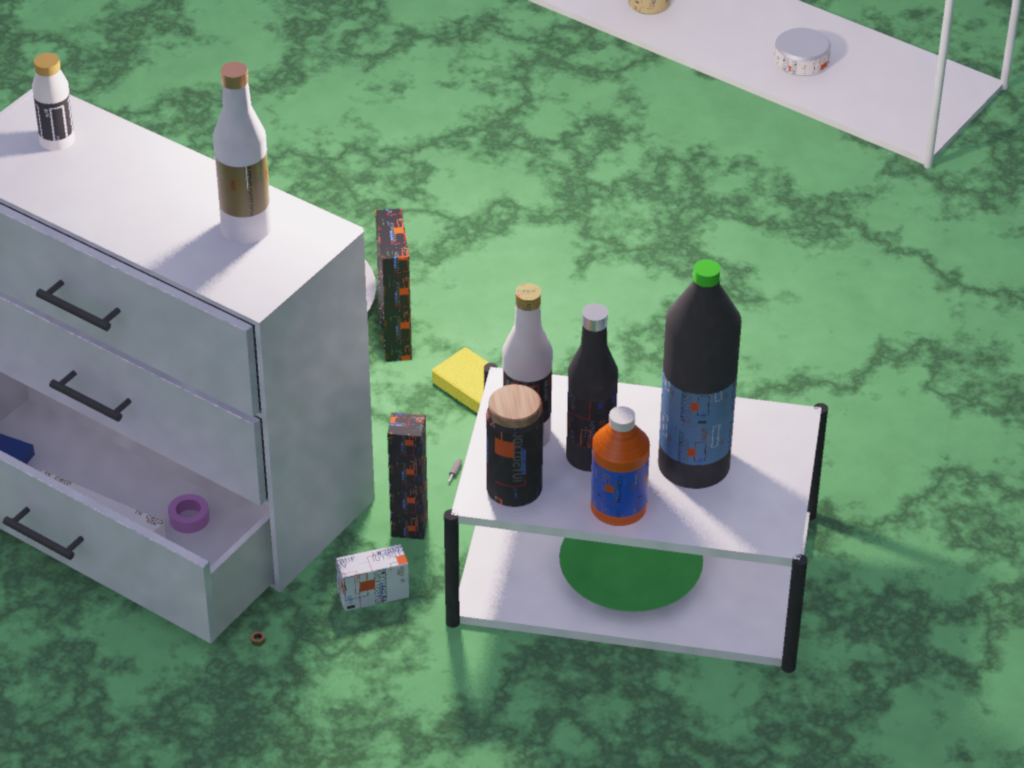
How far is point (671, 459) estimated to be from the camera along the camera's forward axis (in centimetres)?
334.8

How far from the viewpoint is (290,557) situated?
3.483 meters

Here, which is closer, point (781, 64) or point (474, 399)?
point (474, 399)

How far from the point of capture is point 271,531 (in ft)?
11.247

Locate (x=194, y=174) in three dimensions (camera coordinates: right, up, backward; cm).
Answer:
(-38.3, 25.3, -338.7)

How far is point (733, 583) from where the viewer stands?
3.492 metres

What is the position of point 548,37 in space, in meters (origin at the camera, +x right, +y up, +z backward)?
(0.057, 0.538, -4.356)

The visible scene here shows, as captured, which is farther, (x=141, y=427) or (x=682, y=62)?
(x=682, y=62)

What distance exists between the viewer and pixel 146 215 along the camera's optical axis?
3.330 m

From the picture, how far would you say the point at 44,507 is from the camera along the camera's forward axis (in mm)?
3466

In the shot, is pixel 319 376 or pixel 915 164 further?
pixel 915 164

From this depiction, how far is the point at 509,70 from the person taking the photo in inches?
169.03

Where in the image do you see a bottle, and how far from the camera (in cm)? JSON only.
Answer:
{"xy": [699, 382], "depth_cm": 324.6}

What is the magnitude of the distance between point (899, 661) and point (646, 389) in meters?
0.456

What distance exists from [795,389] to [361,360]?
2.164 ft

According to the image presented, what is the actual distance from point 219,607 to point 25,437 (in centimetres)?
44.4

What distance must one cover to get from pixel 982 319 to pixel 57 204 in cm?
131.2

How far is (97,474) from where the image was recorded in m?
3.633
